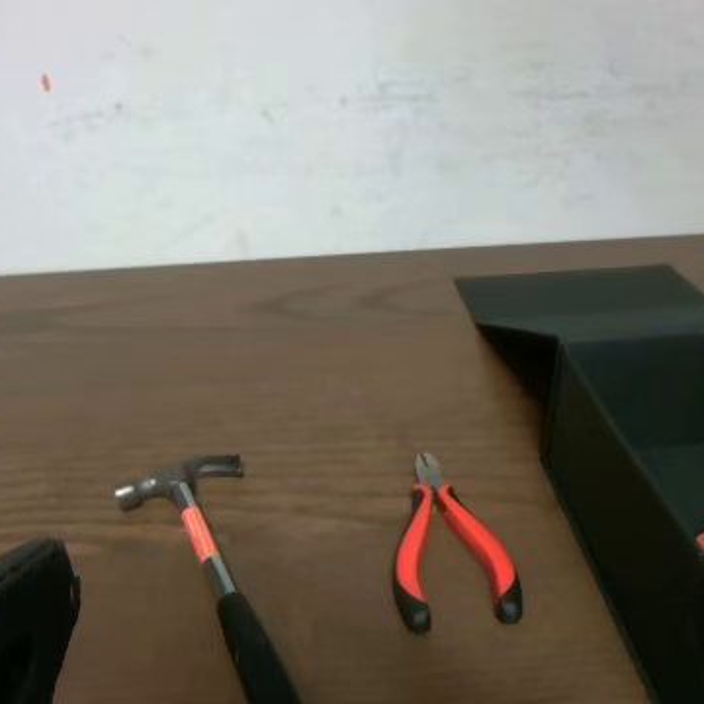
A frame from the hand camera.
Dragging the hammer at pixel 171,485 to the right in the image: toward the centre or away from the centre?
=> toward the centre
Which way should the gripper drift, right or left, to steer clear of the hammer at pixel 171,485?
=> right
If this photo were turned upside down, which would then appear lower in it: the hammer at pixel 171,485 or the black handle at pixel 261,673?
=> the hammer
